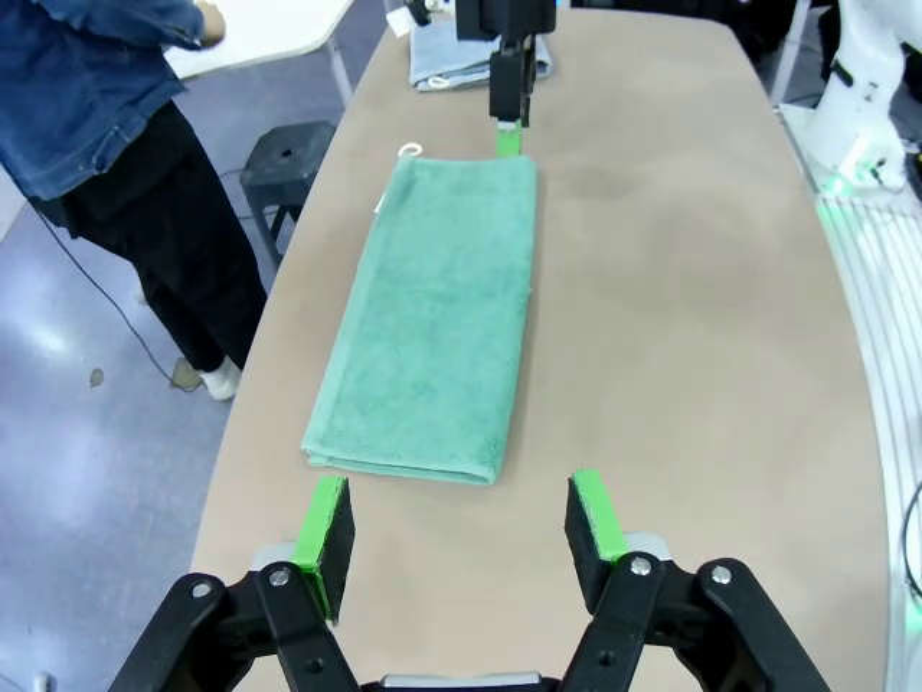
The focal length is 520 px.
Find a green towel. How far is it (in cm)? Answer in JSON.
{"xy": [418, 389], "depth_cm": 43.8}
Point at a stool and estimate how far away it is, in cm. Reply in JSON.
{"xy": [285, 157], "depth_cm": 136.1}
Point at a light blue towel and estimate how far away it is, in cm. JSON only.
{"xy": [450, 58], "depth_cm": 66.7}
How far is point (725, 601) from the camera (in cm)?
8.4
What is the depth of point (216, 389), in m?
1.47
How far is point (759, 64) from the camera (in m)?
2.12
